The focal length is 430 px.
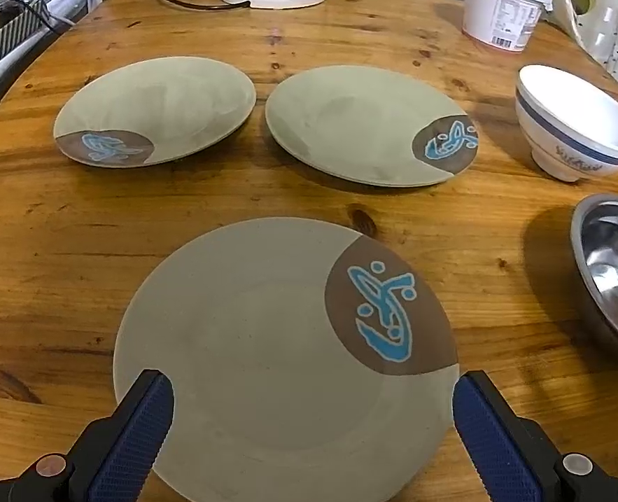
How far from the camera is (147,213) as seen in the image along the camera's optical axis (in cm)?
23.9

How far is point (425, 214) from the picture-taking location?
255 millimetres

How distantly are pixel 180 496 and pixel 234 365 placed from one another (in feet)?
0.20

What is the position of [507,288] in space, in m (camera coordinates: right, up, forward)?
(0.112, -0.021, 0.224)

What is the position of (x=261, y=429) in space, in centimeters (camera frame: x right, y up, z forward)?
(-1.9, -7.2, 16.3)

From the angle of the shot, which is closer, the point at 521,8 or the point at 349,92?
the point at 349,92

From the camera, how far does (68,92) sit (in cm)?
32.8

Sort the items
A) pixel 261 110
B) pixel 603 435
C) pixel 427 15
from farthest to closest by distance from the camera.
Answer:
pixel 427 15, pixel 261 110, pixel 603 435

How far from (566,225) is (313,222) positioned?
18.2cm

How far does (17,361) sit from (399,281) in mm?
196

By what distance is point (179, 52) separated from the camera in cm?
37.8

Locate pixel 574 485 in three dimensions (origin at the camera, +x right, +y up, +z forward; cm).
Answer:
(5.1, -4.5, 6.2)

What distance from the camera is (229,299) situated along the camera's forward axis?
0.20m

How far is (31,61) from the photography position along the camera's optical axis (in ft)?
1.53

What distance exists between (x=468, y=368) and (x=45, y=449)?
0.20m

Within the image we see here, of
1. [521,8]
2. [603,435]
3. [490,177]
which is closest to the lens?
[603,435]

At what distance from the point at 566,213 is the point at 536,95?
0.09 m

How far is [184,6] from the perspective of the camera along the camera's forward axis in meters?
0.45

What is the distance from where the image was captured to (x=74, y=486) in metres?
0.06

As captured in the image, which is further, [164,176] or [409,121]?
[409,121]

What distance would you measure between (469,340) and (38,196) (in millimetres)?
276

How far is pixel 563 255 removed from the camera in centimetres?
24.4

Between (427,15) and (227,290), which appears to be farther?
(427,15)
